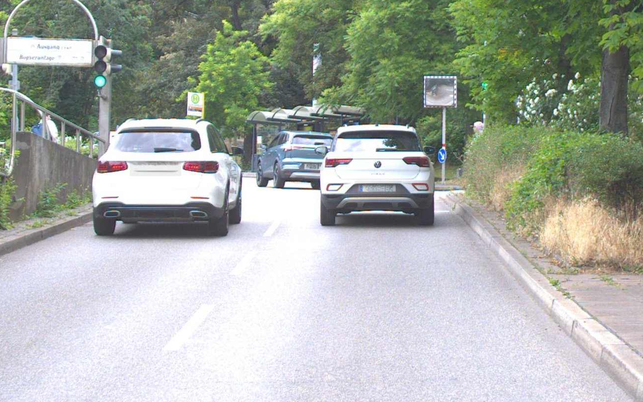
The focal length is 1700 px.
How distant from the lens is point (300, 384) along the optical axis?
10.5 metres

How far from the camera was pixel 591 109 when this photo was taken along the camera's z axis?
91.1ft

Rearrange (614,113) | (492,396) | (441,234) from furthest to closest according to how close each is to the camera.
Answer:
(614,113) → (441,234) → (492,396)

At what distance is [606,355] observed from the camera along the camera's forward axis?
11220mm

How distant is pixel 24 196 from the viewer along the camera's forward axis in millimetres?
22467

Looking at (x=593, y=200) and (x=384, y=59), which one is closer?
(x=593, y=200)

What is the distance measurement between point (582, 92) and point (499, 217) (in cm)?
617

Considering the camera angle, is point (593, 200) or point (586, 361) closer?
point (586, 361)

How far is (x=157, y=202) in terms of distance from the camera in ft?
73.9

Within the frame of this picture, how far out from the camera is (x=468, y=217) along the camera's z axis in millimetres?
28939

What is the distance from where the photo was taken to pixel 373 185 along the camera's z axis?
25.1 meters

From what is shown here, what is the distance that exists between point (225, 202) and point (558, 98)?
1033 cm

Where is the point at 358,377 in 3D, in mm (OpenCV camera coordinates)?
(237, 1114, 10770)

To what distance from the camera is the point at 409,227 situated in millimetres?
26276

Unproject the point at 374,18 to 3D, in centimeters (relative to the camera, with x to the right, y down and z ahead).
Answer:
(193, -657, 6128)

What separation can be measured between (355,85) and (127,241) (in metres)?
43.1

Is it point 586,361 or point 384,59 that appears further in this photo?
point 384,59

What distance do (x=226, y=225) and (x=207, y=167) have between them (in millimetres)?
928

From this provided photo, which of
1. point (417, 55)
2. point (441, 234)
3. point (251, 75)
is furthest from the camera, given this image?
point (251, 75)

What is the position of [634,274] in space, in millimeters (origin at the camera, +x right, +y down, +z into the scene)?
(3046, 708, 16423)

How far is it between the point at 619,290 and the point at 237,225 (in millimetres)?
9014

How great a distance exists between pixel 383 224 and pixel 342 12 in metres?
33.8

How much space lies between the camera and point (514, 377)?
35.1 ft
